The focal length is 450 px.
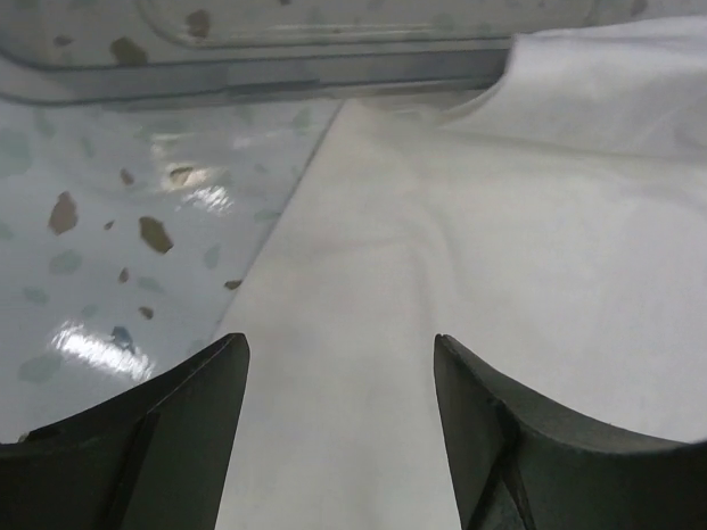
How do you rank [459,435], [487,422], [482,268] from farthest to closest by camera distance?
[482,268]
[459,435]
[487,422]

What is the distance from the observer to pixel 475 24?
0.278m

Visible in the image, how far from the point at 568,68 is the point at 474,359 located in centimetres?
13.9

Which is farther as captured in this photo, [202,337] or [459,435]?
[202,337]

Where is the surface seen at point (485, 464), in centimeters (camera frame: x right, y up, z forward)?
(2.7, -4.0, 8.7)

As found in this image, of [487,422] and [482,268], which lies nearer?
[487,422]

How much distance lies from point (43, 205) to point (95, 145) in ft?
0.124

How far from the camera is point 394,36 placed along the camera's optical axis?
264mm

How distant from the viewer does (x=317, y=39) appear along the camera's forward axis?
251 mm

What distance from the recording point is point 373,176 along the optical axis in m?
0.260

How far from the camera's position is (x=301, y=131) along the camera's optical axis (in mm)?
249

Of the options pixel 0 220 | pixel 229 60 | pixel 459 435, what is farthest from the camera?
pixel 229 60

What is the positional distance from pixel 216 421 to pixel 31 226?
0.546 feet

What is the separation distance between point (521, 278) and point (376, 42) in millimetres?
171

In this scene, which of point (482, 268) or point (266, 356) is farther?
point (482, 268)

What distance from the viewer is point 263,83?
243 millimetres

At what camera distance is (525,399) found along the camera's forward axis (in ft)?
0.292

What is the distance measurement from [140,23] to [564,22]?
263 millimetres

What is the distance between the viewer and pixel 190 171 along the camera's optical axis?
233mm

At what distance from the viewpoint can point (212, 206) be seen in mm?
236

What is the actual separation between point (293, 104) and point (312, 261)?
0.288 feet

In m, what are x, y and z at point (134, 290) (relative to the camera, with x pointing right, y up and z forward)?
(-0.111, -0.013, 0.226)

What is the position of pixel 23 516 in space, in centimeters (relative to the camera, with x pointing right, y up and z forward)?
(-4.0, -3.0, 5.3)
